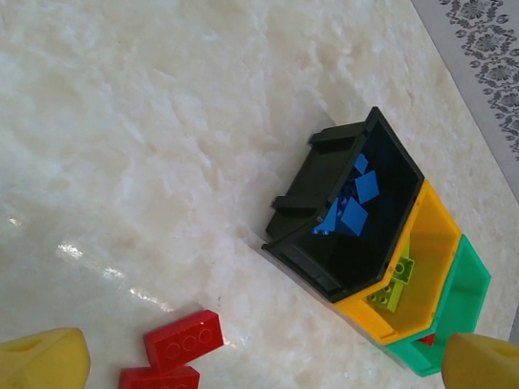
Question: If the blue brick at (x=367, y=185) stays put, must the gripper move to the right to align with it?
Answer: Yes.

Question: Is the black bin at (x=339, y=264) within 6 in of the gripper's fingertips by straight-line distance?
Answer: No.

Question: Direction in the image for moving the blue brick at (x=367, y=185) to the black bin at (x=339, y=264)? Answer up or down.
Answer: Down.

Question: After the gripper moves 10 in in its pointing direction, are the fingertips short of the point level with the blue brick at (x=367, y=185)?
Answer: Yes.

